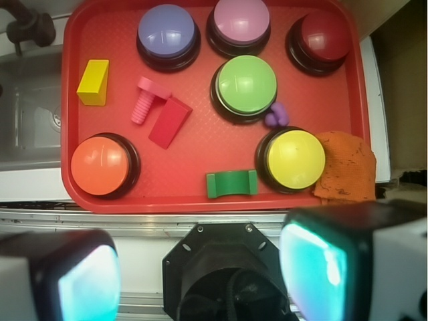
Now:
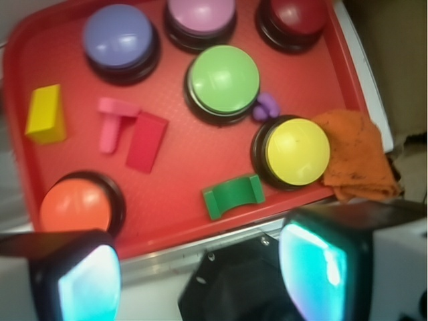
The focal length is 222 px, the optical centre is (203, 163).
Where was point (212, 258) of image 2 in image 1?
[200, 231]
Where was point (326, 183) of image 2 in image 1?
[315, 194]
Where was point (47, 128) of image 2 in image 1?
[92, 92]
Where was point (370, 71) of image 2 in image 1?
[382, 105]
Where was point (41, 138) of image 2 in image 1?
[85, 100]
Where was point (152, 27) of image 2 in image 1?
[196, 29]
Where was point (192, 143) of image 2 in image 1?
[208, 132]
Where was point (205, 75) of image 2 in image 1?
[231, 77]
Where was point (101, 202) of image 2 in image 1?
[121, 163]
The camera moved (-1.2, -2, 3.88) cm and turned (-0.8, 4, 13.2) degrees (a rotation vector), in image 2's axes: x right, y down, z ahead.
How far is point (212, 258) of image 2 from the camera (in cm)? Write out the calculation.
Match in image 1: (200, 231)
Lens distortion: small
With the camera's turn undone = (200, 231) rotated by (0.8, -4, -13.2) degrees = (200, 228)
Parallax in y = 228 - 258 = -30 px
Pixels from centre = 228 - 163 = 65 px
Depth = (focal length · move down - pixels from centre · move ahead) / parallax = (222 · (-2) - 65 · 3.88) / (-30) = (-444 - 252.2) / (-30) = -696.2 / (-30) = 23.2 cm
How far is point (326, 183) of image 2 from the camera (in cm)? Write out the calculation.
Match in image 1: (315, 194)
Lens distortion: small
With the camera's turn undone = (315, 194) rotated by (0.8, -4, -13.2) degrees = (300, 166)
Parallax in x = 300 - 326 = -26 px
Pixels from centre = 300 - 203 = 97 px
Depth = (focal length · move right - pixels from centre · move ahead) / parallax = (222 · (-1.2) - 97 · 3.88) / (-26) = (-266.4 - 376.36) / (-26) = -642.76 / (-26) = 24.7 cm
